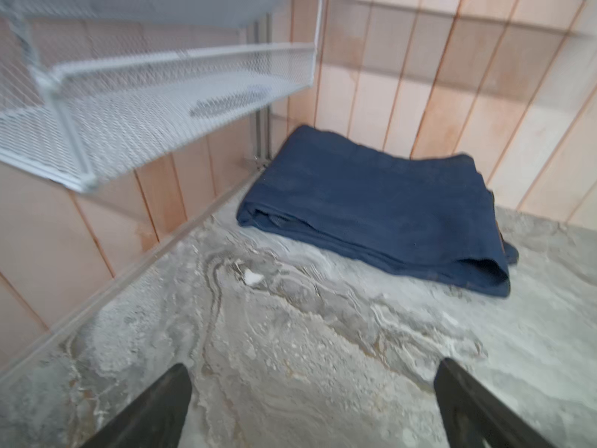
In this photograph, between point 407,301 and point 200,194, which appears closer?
point 407,301

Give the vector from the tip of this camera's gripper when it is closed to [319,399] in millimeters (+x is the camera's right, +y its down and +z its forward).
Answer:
(11, 66, 87)

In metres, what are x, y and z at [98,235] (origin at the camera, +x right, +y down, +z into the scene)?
(-0.214, 0.011, 0.282)

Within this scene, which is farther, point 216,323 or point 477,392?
point 216,323

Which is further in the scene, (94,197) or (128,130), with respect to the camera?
(94,197)

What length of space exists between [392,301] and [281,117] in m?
0.39

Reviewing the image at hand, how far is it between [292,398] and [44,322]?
0.829 feet

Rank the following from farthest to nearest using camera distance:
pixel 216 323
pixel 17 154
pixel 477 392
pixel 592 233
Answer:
pixel 592 233 > pixel 216 323 > pixel 17 154 > pixel 477 392

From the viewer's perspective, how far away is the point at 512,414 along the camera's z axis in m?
0.06

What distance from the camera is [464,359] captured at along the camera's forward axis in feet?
0.67

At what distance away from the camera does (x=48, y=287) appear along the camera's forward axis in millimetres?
250

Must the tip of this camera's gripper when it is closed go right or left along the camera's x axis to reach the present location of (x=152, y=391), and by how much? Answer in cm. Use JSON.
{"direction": "left", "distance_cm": 4.9}

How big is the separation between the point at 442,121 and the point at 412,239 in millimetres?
234

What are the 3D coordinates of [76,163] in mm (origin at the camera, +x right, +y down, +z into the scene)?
(-96, -24, 115)

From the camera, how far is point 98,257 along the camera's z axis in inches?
11.32

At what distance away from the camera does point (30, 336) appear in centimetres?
24.4

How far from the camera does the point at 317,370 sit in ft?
0.64

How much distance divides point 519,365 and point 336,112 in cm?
41.7

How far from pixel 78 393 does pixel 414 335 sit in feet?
0.85

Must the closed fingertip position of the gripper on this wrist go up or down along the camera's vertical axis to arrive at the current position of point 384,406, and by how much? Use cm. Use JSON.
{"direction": "down", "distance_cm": 7.1}

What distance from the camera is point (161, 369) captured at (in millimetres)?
191

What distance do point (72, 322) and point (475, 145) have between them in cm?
58.7

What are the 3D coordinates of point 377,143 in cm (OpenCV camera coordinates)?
(14.7, -13.8, 46.0)

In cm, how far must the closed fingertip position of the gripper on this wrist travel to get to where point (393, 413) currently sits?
12.7

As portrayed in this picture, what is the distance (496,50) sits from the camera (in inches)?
13.62

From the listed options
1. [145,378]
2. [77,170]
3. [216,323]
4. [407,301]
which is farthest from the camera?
[407,301]

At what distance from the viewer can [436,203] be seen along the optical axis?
33.3cm
